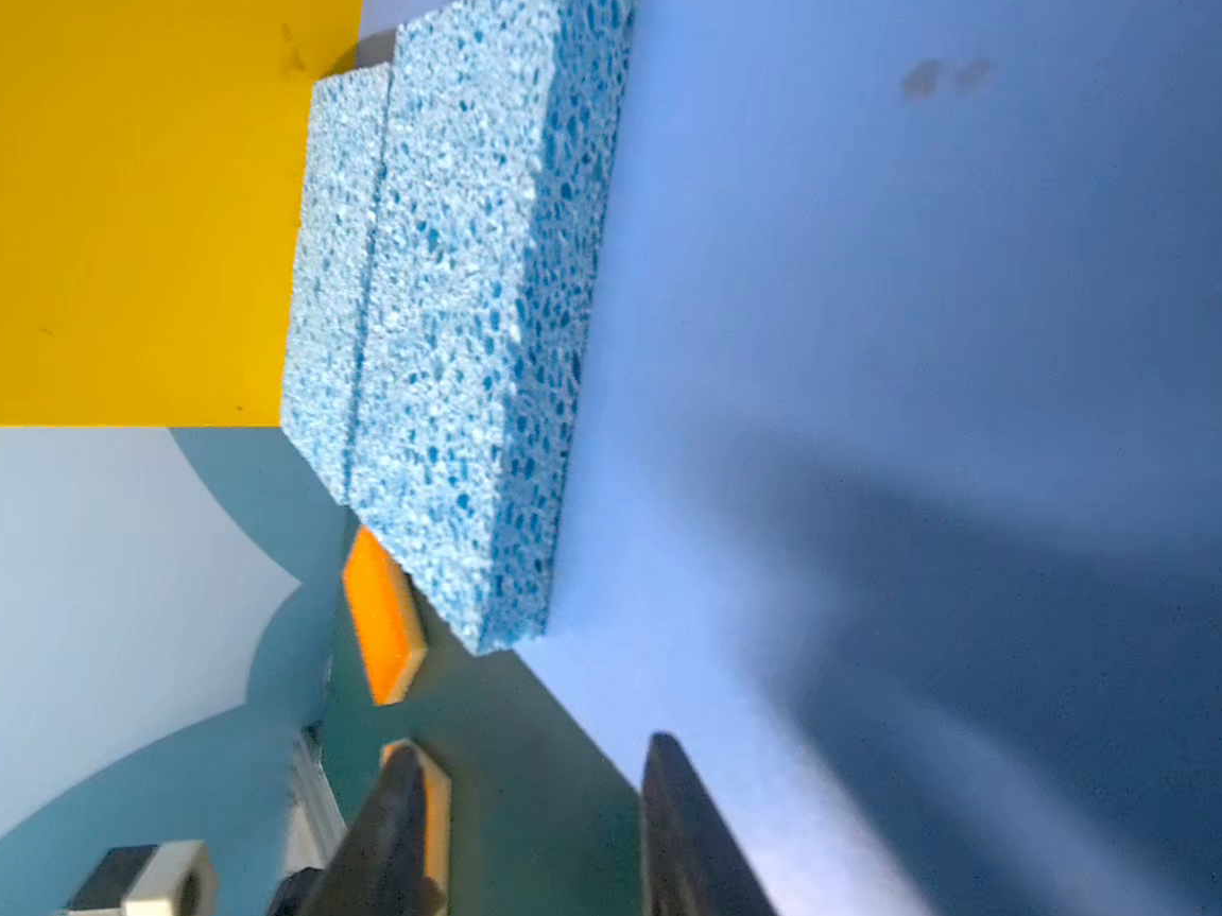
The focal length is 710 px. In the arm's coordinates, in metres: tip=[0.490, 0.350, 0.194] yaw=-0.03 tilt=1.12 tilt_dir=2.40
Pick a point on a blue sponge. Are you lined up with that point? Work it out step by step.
Blue sponge: at (510, 70)
Where the gripper would land if lowered straight down: (696, 733)
Offset right in the image ≈ -0.021 m
Offset up in the image ≈ 0.110 m
Image right, in the arm's axes = (cos(yaw), sin(yaw)) = (cos(-0.03), sin(-0.03)) = (1.000, -0.030)
Image up, in the arm's axes = (-sin(yaw), cos(yaw)) = (0.030, 1.000)
Move = offset right × image right + offset up × image up = -0.021 × (1.000, -0.030) + 0.110 × (0.030, 1.000) = (-0.018, 0.111) m
Goal = tip + move = (0.490, 0.350) + (-0.018, 0.111) = (0.472, 0.461) m
Distance to move = √((-0.018)² + 0.111²) = 0.112 m
Lined up (within 0.02 m)? 0.112 ≥ 0.02, so no
